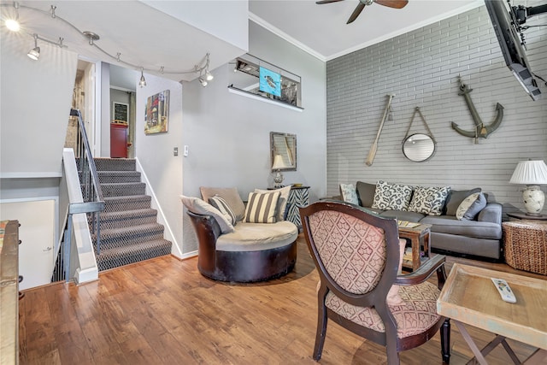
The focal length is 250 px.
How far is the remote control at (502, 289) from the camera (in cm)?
122.5
